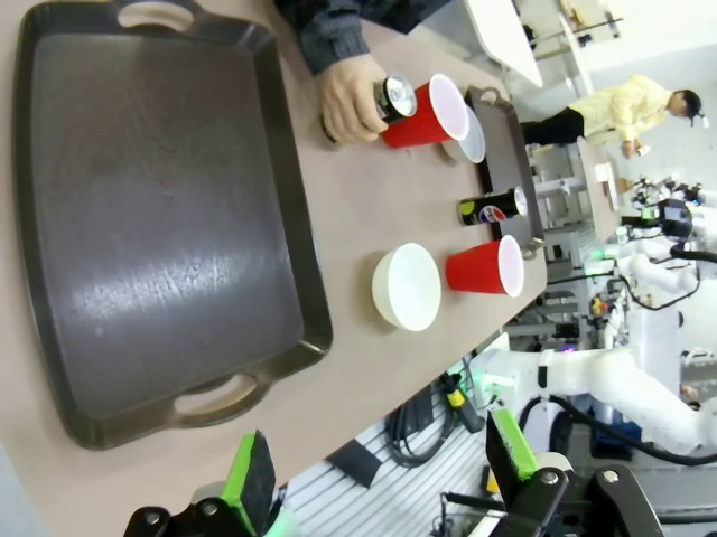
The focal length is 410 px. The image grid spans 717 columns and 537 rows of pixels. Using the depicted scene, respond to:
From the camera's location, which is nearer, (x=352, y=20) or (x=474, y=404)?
(x=352, y=20)

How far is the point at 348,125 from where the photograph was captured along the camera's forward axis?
1.556 feet

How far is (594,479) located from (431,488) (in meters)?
0.94

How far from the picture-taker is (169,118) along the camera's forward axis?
356 mm

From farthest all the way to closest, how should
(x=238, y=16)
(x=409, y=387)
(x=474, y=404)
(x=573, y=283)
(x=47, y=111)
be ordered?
(x=573, y=283) → (x=474, y=404) → (x=409, y=387) → (x=238, y=16) → (x=47, y=111)

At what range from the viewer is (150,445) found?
320 millimetres

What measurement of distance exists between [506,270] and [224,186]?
45.1 cm

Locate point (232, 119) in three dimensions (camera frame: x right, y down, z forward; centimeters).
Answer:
(-13.0, -17.5, 41.4)

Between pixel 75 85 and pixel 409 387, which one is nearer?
pixel 75 85

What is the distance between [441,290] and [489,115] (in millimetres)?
479

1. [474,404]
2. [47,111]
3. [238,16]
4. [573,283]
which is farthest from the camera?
[573,283]

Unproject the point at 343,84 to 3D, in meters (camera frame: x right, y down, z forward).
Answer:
(-0.008, -0.232, 0.451)

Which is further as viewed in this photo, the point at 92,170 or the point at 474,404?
the point at 474,404

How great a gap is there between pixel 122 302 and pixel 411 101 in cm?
41.0

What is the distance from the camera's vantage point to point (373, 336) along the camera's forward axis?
55.1cm

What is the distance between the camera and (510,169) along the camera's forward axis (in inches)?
36.11

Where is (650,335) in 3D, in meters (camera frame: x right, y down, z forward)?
(2.088, 0.402, 2.268)

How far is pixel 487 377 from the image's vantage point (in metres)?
1.10

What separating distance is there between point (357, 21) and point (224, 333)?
402 millimetres

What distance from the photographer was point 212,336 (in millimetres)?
380

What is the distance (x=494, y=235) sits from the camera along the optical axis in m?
0.87

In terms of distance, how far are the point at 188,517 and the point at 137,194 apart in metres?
0.32

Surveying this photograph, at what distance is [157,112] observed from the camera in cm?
34.5
